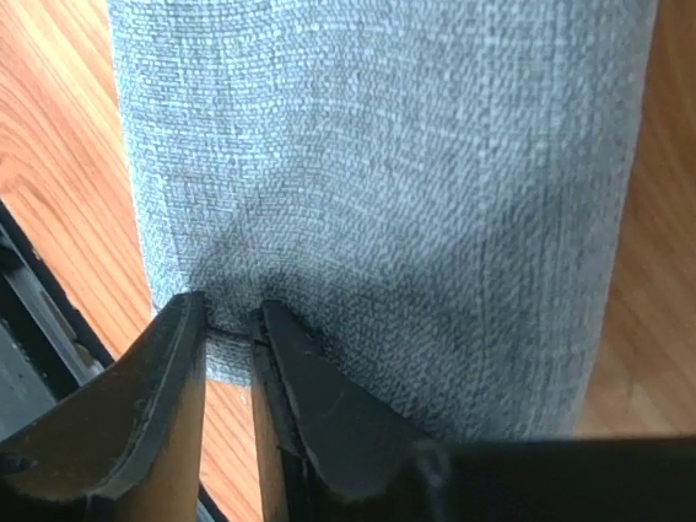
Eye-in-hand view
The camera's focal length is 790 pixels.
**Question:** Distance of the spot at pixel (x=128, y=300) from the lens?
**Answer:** Close to 19.4 centimeters.

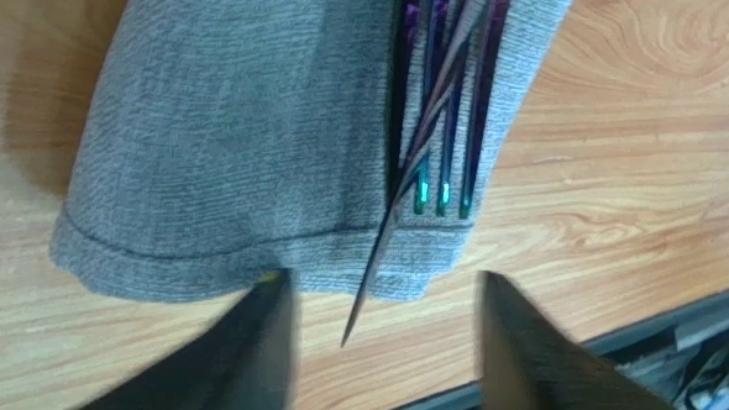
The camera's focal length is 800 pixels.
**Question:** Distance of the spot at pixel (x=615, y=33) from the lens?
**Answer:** Close to 22.0 centimeters.

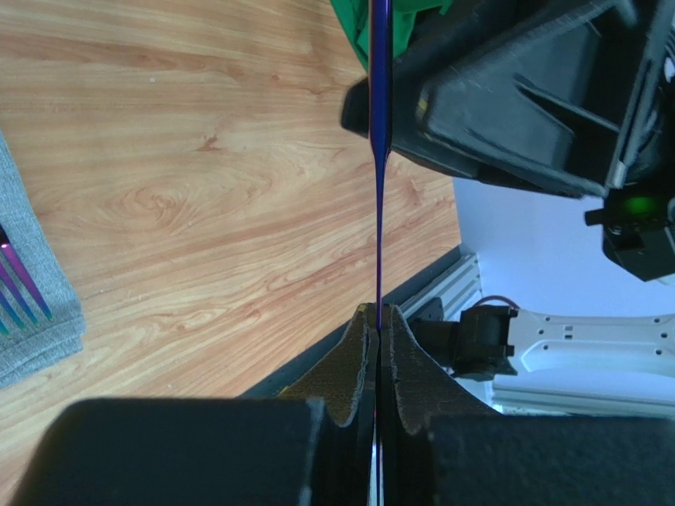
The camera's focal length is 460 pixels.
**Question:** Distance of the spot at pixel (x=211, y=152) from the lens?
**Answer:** Close to 37.5 centimeters.

